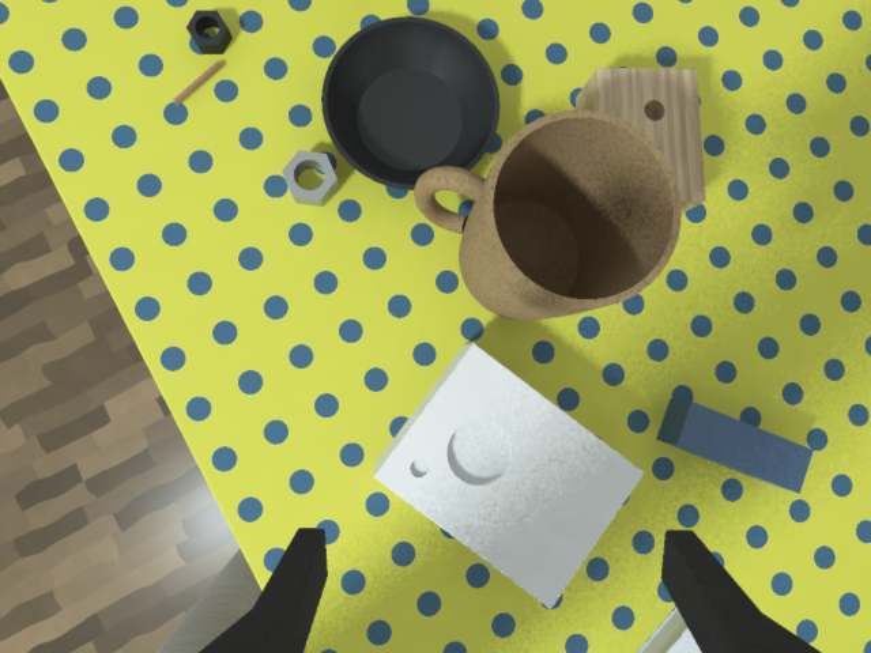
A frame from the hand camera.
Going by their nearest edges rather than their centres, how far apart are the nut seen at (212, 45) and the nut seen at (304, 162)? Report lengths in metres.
0.073 m
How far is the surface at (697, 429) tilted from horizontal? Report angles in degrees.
0 degrees
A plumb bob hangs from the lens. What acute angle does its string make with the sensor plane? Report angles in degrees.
84 degrees
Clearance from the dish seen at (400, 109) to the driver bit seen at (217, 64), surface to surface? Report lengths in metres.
0.064 m
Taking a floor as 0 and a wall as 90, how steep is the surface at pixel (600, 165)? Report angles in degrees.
89 degrees
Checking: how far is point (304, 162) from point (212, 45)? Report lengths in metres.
0.081 m
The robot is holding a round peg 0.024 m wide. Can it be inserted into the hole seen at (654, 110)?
no
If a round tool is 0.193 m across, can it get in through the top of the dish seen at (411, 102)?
no
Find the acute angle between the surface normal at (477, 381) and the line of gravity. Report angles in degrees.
0 degrees
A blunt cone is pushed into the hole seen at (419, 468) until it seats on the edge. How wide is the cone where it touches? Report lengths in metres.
0.009 m
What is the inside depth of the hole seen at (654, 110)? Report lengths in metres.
0.011 m
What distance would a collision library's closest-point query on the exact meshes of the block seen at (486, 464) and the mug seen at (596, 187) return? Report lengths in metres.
0.022 m
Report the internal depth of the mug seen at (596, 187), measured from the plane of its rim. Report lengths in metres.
0.102 m
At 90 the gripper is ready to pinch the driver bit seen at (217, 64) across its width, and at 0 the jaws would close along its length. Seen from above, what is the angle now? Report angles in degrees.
45 degrees
